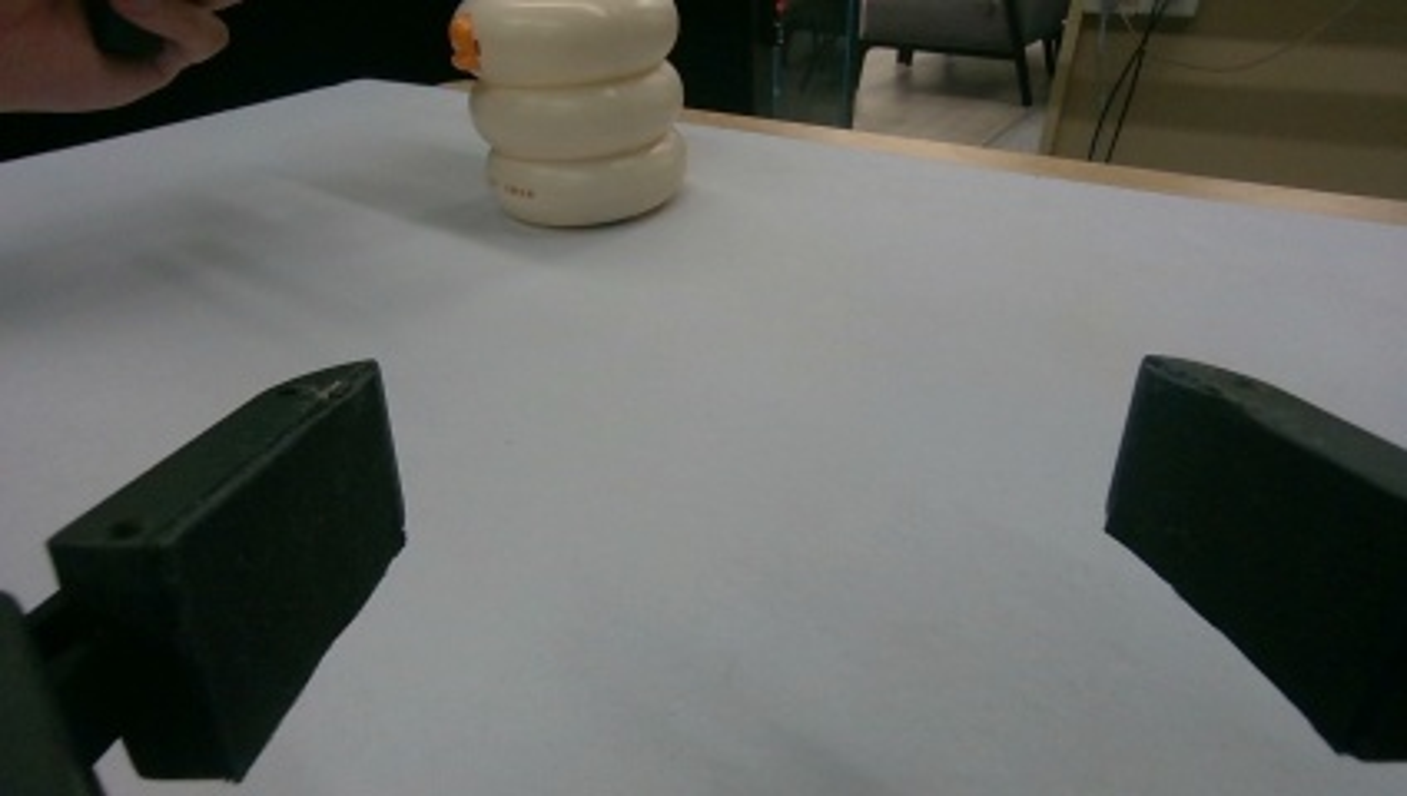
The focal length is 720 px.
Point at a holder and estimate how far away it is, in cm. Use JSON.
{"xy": [572, 101], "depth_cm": 31.2}
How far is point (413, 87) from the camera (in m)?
0.646
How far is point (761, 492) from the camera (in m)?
0.195
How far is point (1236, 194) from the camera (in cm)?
40.4
